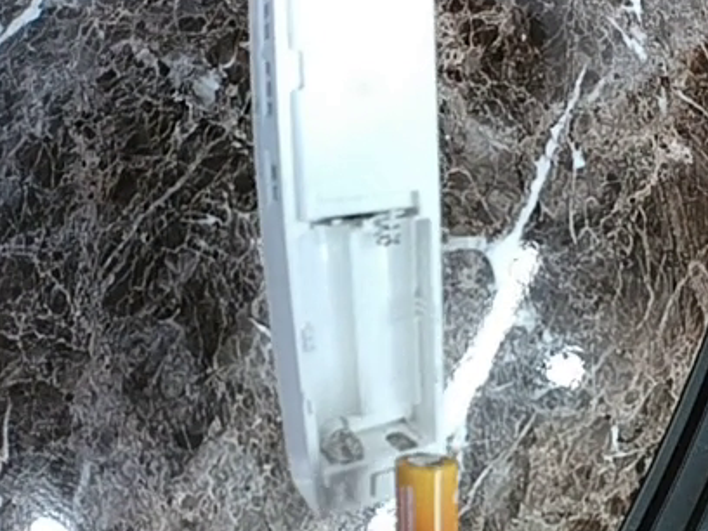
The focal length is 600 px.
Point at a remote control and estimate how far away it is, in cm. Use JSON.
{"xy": [353, 120], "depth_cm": 9.5}
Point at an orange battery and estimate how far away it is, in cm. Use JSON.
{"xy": [431, 511], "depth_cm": 8.7}
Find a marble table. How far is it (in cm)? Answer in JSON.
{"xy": [84, 190], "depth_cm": 19.0}
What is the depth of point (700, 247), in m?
0.27
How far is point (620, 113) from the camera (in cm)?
26.4
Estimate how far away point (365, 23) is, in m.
0.09
